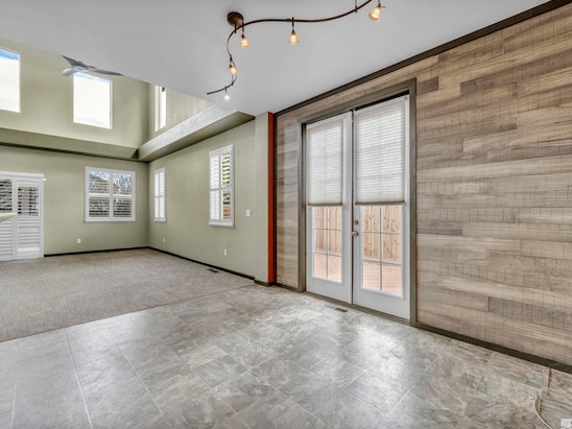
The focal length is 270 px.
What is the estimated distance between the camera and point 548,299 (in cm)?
206

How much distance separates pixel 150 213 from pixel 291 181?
6.29m

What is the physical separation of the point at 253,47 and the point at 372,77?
1.38 metres

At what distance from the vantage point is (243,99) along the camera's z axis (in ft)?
12.7

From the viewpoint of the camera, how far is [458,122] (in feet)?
8.16

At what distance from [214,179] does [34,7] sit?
3774 mm

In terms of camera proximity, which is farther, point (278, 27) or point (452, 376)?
point (278, 27)

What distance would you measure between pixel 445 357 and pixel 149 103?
31.6 ft

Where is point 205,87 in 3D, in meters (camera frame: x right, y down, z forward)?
(-1.02, -1.61, 3.49)

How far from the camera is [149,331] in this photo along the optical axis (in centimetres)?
275

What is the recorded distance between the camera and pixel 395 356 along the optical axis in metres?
2.25

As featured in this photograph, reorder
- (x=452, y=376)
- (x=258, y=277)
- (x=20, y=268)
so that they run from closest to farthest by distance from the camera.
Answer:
(x=452, y=376), (x=258, y=277), (x=20, y=268)

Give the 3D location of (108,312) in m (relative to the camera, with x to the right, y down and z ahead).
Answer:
(-2.09, 1.15, 3.27)

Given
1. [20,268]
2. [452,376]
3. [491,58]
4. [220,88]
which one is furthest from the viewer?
[20,268]

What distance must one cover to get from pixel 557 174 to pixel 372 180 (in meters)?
1.57

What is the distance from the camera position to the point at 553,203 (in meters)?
2.04

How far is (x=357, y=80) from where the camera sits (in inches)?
128

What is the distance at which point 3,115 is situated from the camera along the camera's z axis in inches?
255

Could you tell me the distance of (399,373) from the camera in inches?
79.4

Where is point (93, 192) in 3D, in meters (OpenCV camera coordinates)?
(-5.43, -0.62, 7.84)

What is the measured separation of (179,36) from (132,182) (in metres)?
7.13

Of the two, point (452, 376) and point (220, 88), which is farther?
point (220, 88)

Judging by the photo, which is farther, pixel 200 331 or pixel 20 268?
pixel 20 268
